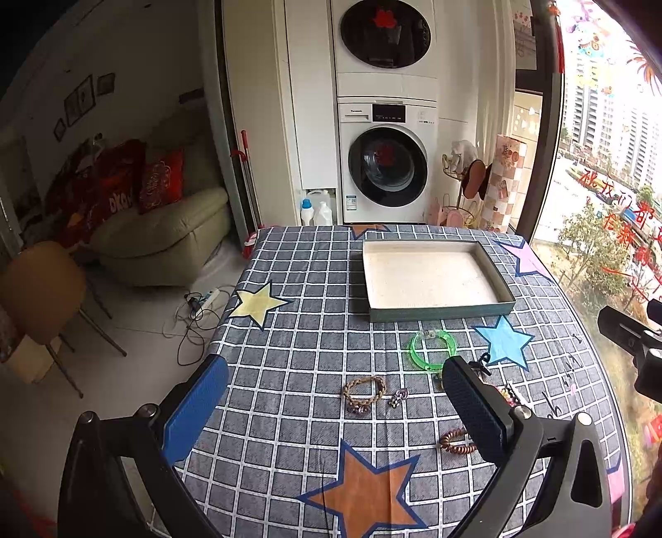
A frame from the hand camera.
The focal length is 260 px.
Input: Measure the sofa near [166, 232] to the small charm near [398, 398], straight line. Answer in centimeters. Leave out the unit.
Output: 117.4
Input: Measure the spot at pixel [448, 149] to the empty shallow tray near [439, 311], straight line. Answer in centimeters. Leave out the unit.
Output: 143.6
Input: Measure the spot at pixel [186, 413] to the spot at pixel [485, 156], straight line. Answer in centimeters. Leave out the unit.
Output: 176.7
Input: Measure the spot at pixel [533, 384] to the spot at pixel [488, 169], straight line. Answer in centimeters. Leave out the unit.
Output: 127.7
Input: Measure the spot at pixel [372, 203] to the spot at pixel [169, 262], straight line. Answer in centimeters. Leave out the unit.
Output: 128.7
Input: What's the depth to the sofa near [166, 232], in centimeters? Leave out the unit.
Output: 99.5
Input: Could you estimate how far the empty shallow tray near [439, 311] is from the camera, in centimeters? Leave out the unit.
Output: 41.1
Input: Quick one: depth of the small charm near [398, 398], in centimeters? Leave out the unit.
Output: 32.1
